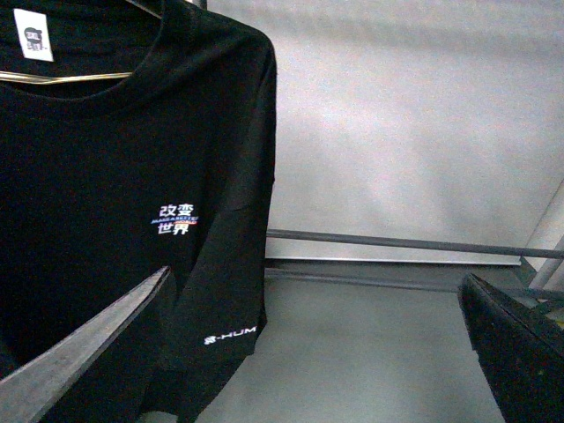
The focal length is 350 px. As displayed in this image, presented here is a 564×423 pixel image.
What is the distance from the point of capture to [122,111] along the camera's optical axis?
0.303 metres

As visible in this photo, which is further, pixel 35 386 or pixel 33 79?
pixel 33 79

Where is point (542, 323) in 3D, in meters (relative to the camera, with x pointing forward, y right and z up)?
(0.077, 0.058, -0.024)

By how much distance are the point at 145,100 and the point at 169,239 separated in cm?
19.7

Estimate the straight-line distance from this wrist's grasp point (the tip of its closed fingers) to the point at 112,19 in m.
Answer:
0.310

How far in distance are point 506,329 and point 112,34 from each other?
1.153 feet

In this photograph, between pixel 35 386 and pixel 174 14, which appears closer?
pixel 35 386

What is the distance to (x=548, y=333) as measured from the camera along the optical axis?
7.6 centimetres

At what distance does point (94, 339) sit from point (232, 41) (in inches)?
11.81

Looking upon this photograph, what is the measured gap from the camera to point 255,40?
0.320 metres

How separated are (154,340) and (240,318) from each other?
0.384 metres

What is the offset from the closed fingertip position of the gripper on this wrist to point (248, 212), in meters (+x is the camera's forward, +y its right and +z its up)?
(0.278, -0.045, 0.022)

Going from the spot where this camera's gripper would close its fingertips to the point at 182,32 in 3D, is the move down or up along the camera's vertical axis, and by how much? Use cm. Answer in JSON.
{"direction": "up", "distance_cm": 16.9}

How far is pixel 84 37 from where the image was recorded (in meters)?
0.296

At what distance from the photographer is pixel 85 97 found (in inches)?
11.67

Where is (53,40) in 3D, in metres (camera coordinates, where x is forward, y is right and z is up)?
(0.290, -0.190, 0.146)

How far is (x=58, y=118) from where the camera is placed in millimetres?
297

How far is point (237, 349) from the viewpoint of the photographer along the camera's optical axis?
47.9cm

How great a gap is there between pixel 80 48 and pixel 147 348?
1.019ft

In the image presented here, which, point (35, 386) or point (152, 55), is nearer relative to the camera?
point (35, 386)

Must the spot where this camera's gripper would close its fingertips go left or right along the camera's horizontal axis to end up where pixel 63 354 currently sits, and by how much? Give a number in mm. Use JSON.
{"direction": "left", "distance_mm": 52}

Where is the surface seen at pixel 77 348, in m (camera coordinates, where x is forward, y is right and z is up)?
(0.068, -0.040, -0.026)

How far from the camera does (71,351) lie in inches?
2.68

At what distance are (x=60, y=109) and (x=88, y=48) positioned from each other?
0.196ft

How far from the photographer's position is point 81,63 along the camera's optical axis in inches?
11.99
